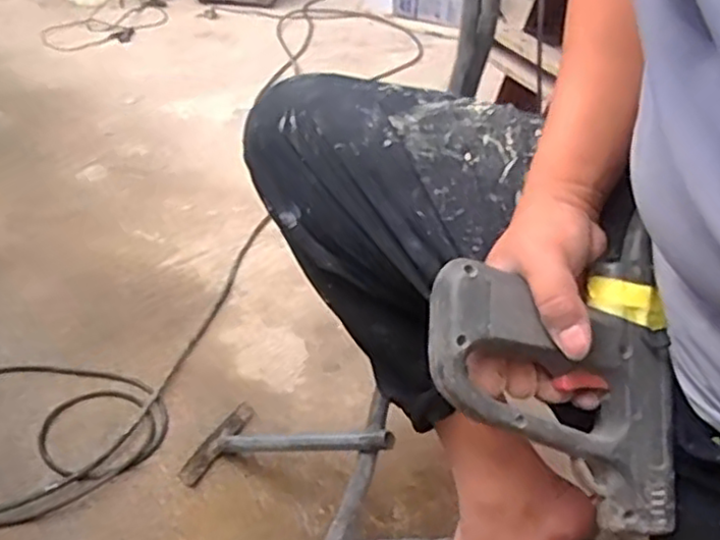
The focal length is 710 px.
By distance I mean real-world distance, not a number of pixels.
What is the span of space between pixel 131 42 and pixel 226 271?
1605mm

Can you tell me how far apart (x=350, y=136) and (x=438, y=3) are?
6.592ft

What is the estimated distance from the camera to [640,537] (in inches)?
17.20

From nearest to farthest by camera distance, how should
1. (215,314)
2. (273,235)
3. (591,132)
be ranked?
(591,132) < (215,314) < (273,235)

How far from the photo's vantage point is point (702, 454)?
1.388 ft

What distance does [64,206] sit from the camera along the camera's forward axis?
1.603 metres

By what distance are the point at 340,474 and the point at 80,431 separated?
1.275 feet

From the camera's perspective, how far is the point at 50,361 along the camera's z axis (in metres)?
1.179

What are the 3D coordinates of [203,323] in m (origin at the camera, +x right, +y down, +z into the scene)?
(-0.269, 0.092, 1.218)

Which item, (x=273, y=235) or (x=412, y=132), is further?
(x=273, y=235)

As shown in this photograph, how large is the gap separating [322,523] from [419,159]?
0.535 metres

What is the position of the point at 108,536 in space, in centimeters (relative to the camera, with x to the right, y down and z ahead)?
(-31.5, 33.3, 88.8)

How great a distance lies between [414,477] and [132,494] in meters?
0.373

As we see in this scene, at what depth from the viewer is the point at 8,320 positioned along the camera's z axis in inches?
48.80

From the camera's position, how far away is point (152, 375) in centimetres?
112.2

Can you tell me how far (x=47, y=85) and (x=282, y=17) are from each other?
88.4cm

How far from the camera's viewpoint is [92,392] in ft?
3.584

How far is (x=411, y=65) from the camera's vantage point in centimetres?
222.1

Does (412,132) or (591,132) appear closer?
(591,132)

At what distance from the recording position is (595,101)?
1.517 ft

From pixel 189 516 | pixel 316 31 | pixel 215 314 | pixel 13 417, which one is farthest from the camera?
pixel 316 31

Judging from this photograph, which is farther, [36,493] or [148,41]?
[148,41]

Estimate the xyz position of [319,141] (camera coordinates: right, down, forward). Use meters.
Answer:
(-0.033, -0.104, 0.576)
